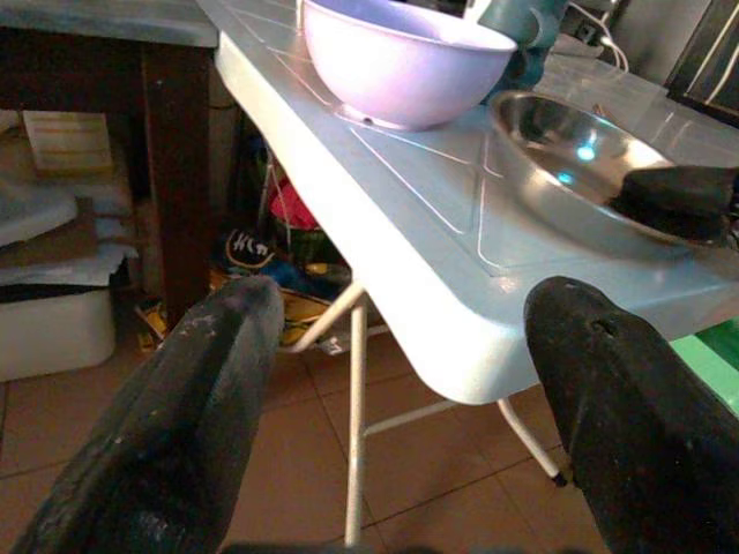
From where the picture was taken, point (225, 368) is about 6.7 cm away.
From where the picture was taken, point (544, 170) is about 23.5 cm away.
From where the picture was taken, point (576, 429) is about 7.7 cm away.
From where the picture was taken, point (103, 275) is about 77.8 cm away.
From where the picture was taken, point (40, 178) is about 83.6 cm away.
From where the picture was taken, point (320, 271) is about 88.3 cm away.
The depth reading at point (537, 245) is 23.2 cm.
